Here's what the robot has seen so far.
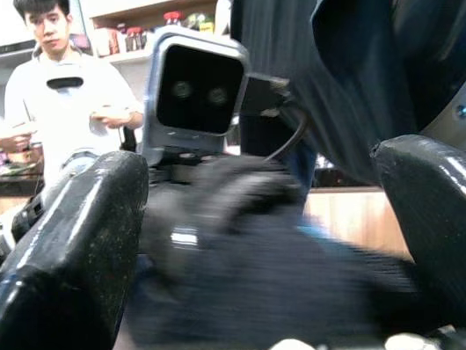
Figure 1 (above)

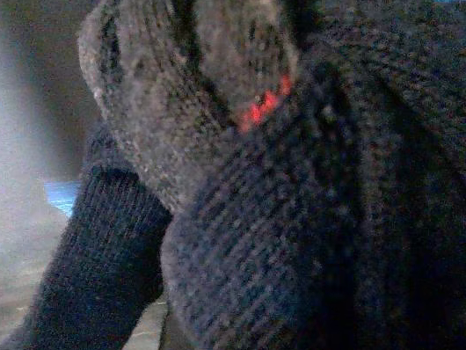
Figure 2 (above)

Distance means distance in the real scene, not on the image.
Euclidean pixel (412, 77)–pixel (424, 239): 25 mm
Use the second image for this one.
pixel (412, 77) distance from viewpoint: 54 mm
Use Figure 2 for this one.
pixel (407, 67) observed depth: 54 mm
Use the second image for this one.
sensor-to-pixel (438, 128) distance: 54 mm
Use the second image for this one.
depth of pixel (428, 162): 55 mm
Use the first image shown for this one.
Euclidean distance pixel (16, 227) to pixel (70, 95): 1125 mm
